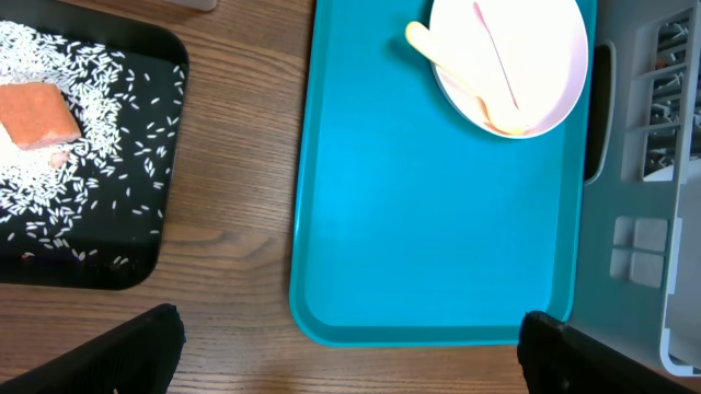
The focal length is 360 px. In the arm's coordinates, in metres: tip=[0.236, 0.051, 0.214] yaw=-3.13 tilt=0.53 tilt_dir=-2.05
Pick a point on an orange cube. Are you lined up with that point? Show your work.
Orange cube: pixel (39, 112)
Spot straight below the gripper: (281, 238)
Error right in the image ~ -0.167 m
Error up in the image ~ 0.091 m
Image right, in the arm's axes = (cos(yaw), sin(yaw)) = (cos(-3.13), sin(-3.13)) = (-1.000, -0.012)
Image up, in the arm's axes = (-sin(yaw), cos(yaw)) = (0.012, -1.000)
Move = error right * image right + error up * image up = -0.167 * (-1.000, -0.012) + 0.091 * (0.012, -1.000) = (0.168, -0.089) m
Goal = tip + move = (0.236, 0.051) + (0.168, -0.089) = (0.404, -0.038) m
Distance to move = sqrt(0.168**2 + (-0.089)**2) = 0.190 m
Lined up (within 0.02 m)? 0.190 >= 0.02, so no
